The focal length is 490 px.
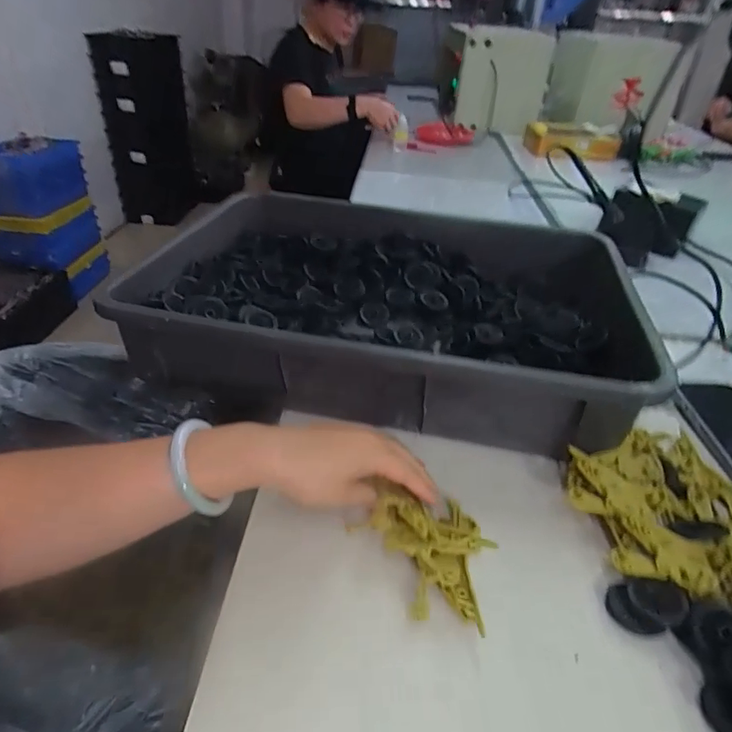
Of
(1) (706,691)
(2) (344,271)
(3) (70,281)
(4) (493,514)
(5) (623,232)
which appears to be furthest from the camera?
(3) (70,281)

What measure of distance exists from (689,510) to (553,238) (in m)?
0.365

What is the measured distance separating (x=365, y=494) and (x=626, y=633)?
0.637 ft

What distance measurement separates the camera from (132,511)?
33.4 cm

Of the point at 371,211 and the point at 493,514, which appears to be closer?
the point at 493,514

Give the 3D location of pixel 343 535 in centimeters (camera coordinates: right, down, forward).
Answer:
(-1.7, 12.5, 36.5)

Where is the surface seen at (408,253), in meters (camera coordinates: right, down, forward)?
(0.056, -0.146, 0.643)

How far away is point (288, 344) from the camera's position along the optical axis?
407 mm

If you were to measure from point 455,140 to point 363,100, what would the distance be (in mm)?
294

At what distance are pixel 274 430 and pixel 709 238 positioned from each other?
35.72 inches

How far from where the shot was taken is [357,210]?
674 mm

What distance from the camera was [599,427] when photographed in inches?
16.28

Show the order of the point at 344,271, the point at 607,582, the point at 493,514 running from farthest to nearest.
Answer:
the point at 344,271, the point at 493,514, the point at 607,582

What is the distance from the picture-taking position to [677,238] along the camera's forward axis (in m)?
0.801

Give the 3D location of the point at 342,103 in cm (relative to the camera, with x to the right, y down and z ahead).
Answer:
(-6.7, -75.3, 141.8)

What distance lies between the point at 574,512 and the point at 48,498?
1.241 ft

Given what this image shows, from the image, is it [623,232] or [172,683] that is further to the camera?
[623,232]

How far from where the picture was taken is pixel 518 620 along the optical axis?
0.336 metres

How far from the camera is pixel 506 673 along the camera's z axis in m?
0.309

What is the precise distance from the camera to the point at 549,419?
40.9 cm

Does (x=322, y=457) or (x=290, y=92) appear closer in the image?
(x=322, y=457)

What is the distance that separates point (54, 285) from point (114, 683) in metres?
1.935

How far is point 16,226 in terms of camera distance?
185.7 centimetres
